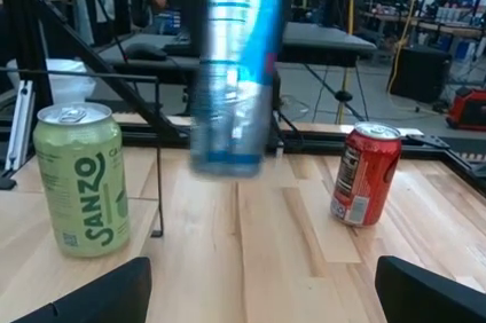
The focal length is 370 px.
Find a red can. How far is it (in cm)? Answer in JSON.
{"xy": [371, 151], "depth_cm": 42.4}
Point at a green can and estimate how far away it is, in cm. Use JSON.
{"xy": [77, 136], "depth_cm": 27.2}
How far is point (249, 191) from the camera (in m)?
0.54
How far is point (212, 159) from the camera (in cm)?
25.8
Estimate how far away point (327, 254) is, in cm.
42.7
